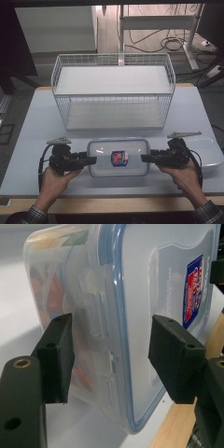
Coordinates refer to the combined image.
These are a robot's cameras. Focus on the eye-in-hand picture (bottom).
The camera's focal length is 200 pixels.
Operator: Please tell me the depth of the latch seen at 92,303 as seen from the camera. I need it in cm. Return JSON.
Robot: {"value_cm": 10.5}
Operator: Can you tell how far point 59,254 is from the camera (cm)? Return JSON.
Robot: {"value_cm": 11.4}
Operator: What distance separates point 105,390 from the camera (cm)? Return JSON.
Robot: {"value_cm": 13.2}
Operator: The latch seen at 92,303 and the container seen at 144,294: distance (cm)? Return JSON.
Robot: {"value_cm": 3.5}
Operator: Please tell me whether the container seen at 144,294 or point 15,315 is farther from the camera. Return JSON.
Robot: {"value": "point 15,315"}
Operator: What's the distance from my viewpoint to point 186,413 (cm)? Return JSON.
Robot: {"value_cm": 23.7}
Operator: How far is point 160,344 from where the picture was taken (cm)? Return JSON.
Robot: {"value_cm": 10.4}
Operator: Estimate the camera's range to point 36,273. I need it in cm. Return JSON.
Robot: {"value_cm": 13.6}
